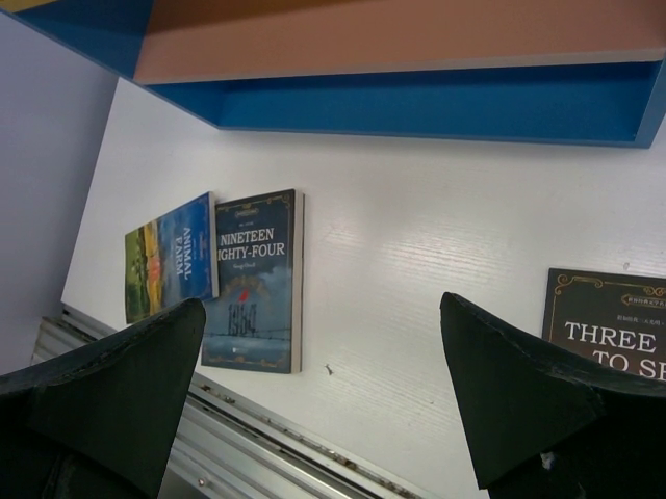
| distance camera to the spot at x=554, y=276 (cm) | 34 |
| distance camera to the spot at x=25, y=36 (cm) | 64 |
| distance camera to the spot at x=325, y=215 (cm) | 47 |
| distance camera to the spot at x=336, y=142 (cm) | 48 |
